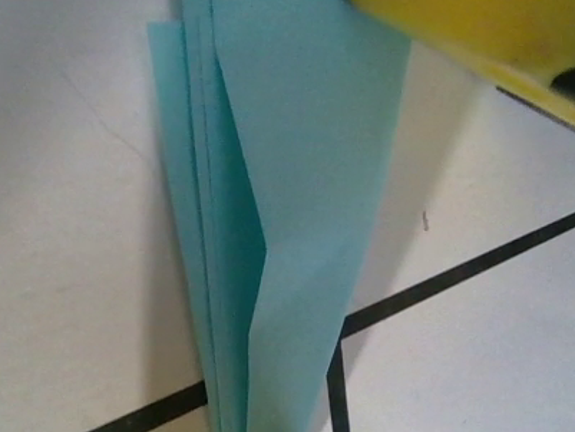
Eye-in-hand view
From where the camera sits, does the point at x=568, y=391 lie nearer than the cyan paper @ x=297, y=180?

no

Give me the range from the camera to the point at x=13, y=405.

Maybe 2.6in.

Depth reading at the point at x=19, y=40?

About 2.4in from the camera.

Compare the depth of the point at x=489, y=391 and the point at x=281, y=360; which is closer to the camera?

The point at x=281, y=360.

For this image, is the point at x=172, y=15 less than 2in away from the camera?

no

